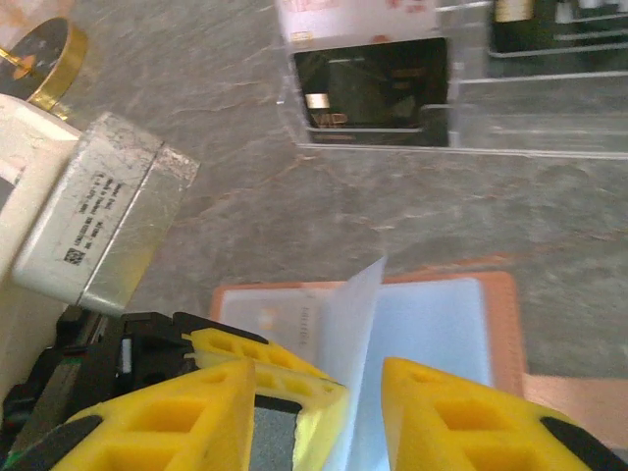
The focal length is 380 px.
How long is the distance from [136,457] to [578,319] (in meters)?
0.16

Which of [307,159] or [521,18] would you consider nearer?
[521,18]

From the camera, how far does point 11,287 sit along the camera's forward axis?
0.09 m

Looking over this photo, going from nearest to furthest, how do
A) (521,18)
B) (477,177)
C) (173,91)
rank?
(521,18) < (477,177) < (173,91)

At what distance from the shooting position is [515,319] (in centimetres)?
15.9

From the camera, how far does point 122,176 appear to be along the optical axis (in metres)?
0.08

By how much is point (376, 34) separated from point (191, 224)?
0.544 ft

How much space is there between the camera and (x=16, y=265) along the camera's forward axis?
79mm

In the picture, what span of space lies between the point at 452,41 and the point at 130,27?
390 mm

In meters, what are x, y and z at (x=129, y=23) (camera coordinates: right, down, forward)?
(-0.211, -0.234, 0.424)

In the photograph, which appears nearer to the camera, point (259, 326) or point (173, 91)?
point (259, 326)

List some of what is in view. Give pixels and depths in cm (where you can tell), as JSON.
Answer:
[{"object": "clear acrylic stand", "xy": [535, 128]}, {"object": "black plastic card", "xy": [373, 86], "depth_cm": 19.8}]

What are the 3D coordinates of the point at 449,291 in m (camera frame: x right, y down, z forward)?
(0.059, 0.027, 0.171)

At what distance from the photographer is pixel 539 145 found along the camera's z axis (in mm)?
183

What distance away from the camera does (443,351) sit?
0.534 ft

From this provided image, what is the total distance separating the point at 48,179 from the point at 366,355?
0.14m

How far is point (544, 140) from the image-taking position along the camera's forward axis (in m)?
0.18

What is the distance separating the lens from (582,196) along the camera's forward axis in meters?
0.17
